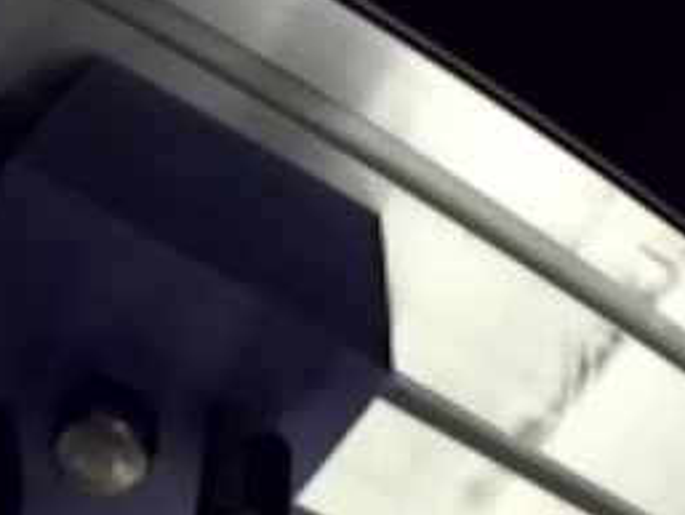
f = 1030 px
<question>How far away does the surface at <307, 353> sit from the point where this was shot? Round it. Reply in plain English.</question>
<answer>From where the picture was taken, the surface at <307, 353> is about 17 centimeters away.</answer>
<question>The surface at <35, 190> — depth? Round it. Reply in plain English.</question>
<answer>The surface at <35, 190> has a depth from the camera of 16 centimeters.</answer>
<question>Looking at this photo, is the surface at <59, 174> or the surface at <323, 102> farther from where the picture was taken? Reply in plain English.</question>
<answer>Ranking the surface at <59, 174> and the surface at <323, 102> by depth, the farther comes out as the surface at <323, 102>.</answer>
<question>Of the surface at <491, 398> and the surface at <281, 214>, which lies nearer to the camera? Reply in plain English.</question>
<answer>Comparing how far the surface at <491, 398> and the surface at <281, 214> are from the camera, the nearer is the surface at <281, 214>.</answer>
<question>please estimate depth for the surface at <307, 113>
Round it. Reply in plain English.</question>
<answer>In this image, the depth of the surface at <307, 113> is roughly 23 centimeters.</answer>
